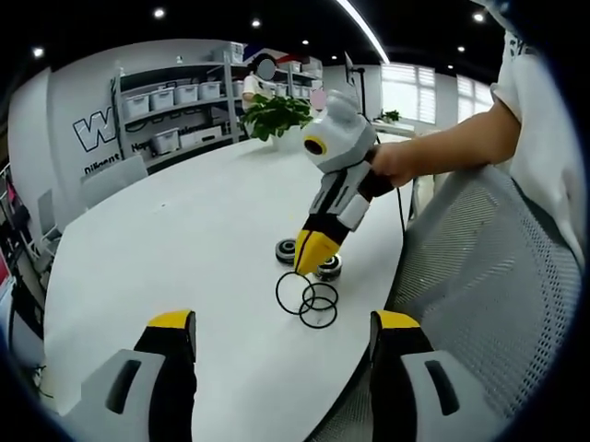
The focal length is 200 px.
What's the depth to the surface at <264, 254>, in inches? Maybe 11.8 in.
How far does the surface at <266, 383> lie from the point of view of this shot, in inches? Looks like 5.5 in.
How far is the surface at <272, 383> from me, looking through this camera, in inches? Estimated at 5.5 in.
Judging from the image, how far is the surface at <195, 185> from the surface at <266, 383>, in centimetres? About 62.7 cm, straight-line.
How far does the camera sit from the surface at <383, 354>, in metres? The surface at <383, 354> sits about 0.065 m away.
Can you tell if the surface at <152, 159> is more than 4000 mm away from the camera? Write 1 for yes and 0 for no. 0
